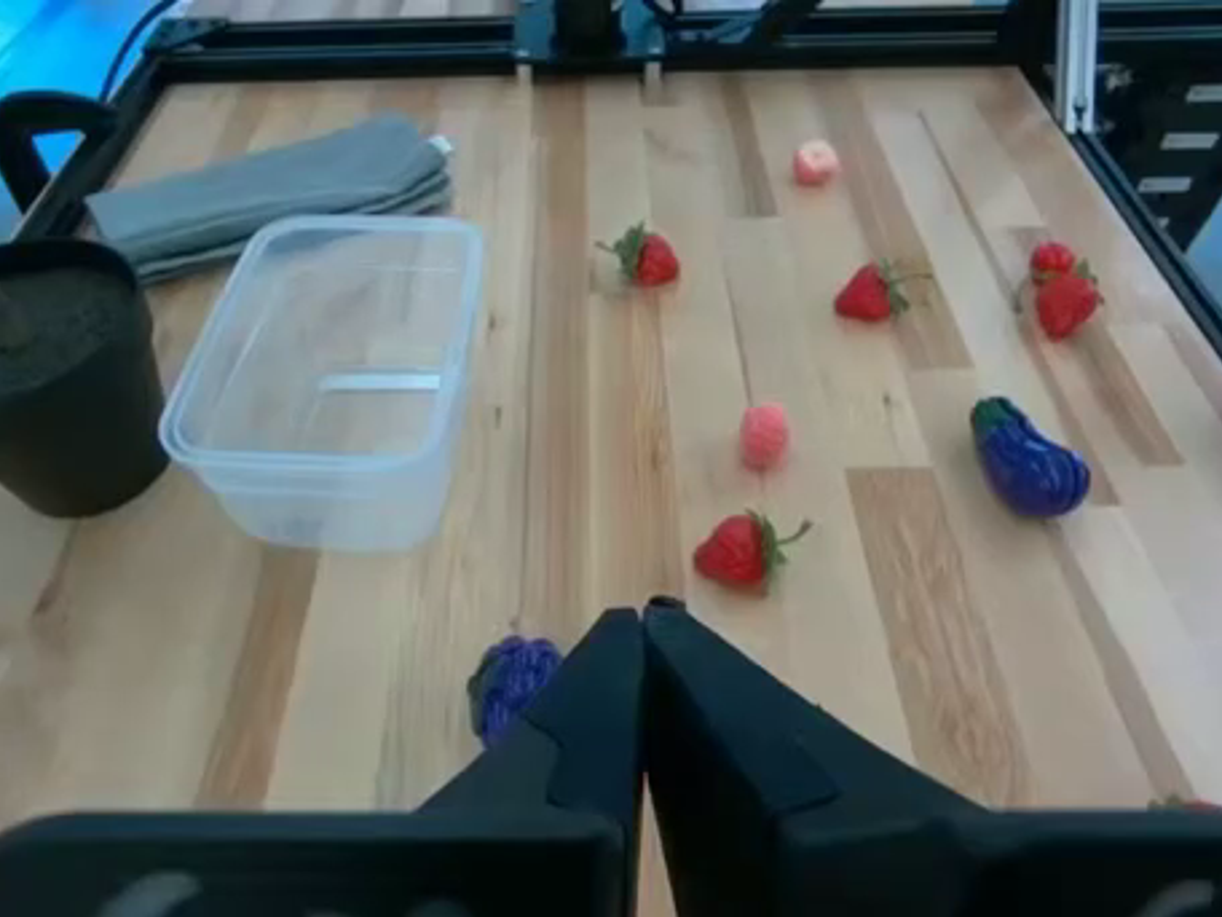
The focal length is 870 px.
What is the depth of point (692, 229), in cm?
58.7
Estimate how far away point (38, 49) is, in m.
2.75
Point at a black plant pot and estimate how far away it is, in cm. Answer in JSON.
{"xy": [60, 438], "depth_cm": 38.8}
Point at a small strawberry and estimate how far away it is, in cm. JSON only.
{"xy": [872, 298], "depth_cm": 51.0}
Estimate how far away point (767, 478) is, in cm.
44.7
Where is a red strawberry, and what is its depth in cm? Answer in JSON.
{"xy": [740, 553], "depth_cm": 38.9}
